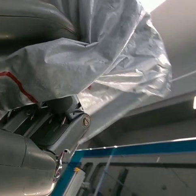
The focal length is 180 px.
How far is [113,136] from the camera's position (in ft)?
7.888

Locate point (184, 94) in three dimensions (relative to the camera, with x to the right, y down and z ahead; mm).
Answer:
(907, -36, 1960)

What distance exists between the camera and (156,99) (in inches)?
80.93

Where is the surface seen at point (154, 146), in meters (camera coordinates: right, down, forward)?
(0.445, 0.393, 1.456)

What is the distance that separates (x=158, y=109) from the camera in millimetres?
2028

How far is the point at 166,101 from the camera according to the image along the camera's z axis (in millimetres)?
2015

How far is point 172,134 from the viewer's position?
6.584 ft

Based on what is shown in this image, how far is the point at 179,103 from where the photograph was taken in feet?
6.314

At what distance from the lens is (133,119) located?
2200 millimetres

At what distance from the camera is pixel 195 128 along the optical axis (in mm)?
1917

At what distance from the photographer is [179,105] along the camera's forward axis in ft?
6.354

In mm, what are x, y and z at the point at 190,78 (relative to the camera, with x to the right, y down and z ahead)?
(916, -198, 1862)
